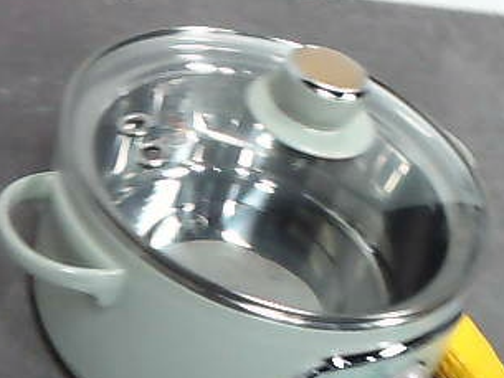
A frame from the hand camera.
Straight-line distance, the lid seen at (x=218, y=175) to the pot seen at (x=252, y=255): 2.4 inches.
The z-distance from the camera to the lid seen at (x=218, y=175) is 19.5 inches.
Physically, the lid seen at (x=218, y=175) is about 9.4 inches in length.
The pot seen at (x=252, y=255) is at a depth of 20.6 inches.
